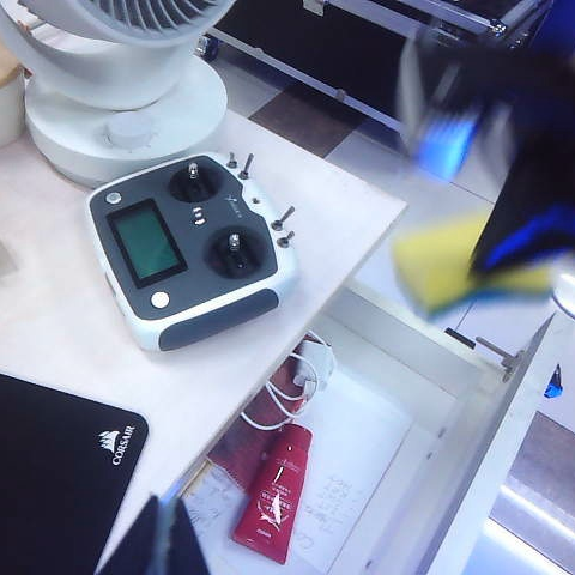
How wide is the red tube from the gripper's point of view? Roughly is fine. The width of the red tube is 5 cm.
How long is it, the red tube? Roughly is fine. Along its longest axis, the red tube measures 12 cm.
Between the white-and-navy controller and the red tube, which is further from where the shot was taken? Comparing how far the red tube and the white-and-navy controller are from the camera, the farther is the red tube.
